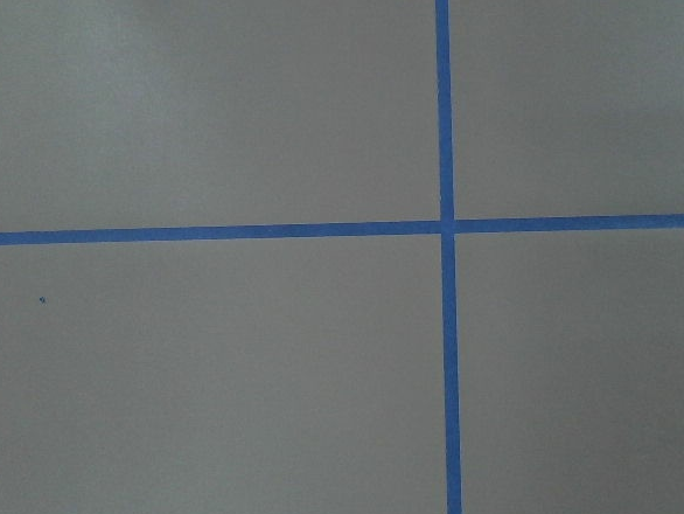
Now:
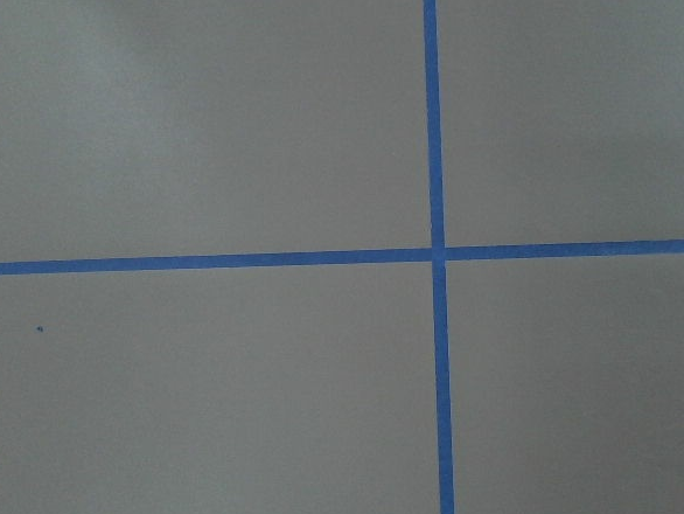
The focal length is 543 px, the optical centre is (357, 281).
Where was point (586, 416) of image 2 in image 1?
[596, 391]
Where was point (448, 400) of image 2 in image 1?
[456, 374]
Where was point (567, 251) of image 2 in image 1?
[579, 225]
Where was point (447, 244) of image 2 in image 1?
[457, 217]
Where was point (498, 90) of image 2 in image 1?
[510, 61]
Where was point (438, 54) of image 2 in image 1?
[449, 24]
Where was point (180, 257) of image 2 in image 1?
[184, 228]
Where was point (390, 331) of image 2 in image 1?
[398, 304]
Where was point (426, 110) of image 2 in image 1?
[436, 80]
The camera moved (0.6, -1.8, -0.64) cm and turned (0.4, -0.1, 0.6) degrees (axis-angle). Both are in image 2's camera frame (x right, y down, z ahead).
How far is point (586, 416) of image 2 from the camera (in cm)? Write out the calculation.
In image 1: (596, 391)
Lens distortion: small
With the camera's turn undone = (596, 391) rotated by (-0.4, 0.1, -0.6) degrees = (599, 393)
Shift in y = 393 - 416 = -23 px
Pixels from centre = 393 - 281 = 112 px
Depth = (focal length · move down - pixels from centre · move ahead) / shift = (543 · (-1.8) - 112 · (-0.64)) / (-23) = (-977.4 - (-71.68)) / (-23) = -905.72 / (-23) = 39.4 cm
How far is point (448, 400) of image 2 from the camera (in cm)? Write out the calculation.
In image 1: (456, 374)
Lens distortion: small
With the camera's turn undone = (456, 374) rotated by (-0.4, 0.1, -0.6) degrees = (458, 377)
Shift in y = 377 - 400 = -23 px
Pixels from centre = 377 - 281 = 96 px
Depth = (focal length · move down - pixels from centre · move ahead) / shift = (543 · (-1.8) - 96 · (-0.64)) / (-23) = (-977.4 - (-61.44)) / (-23) = -915.96 / (-23) = 39.8 cm
